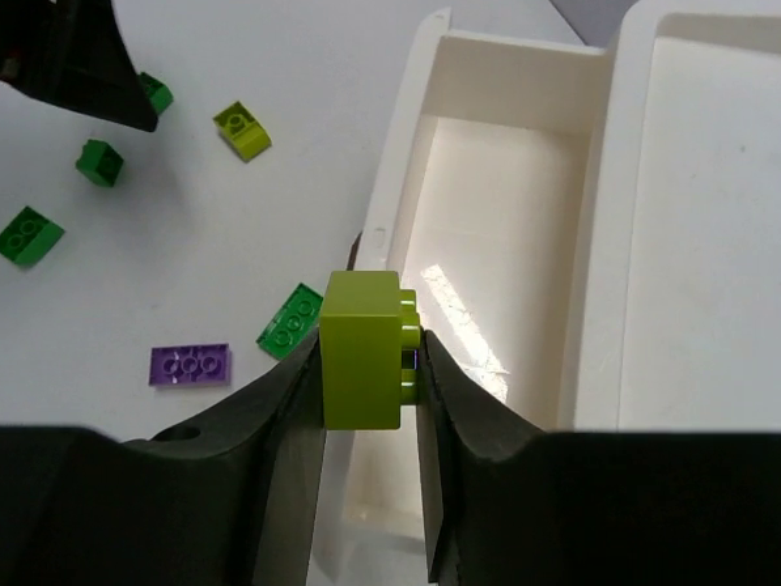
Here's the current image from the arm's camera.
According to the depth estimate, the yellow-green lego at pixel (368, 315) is 0.123 m from the camera.
